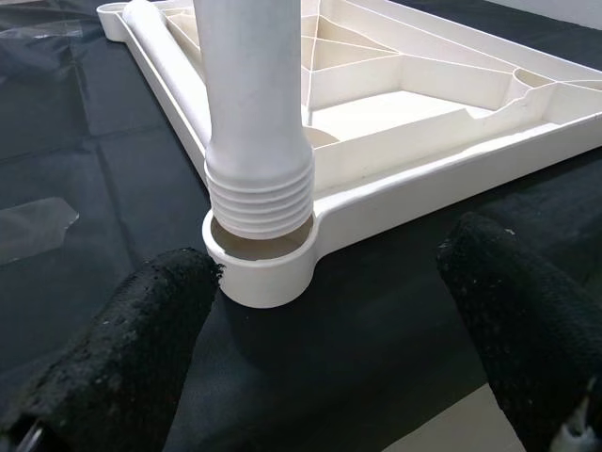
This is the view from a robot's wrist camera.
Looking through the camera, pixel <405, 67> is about 36.5 cm away.
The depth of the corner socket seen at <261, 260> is 16.4 cm.
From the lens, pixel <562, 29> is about 56.4 cm away.
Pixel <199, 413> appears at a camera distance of 15.3 cm.
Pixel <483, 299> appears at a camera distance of 8.1 cm.
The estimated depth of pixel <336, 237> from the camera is 19.8 cm.
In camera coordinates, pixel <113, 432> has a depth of 5.9 cm.
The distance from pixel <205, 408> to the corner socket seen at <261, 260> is 6.3 cm.
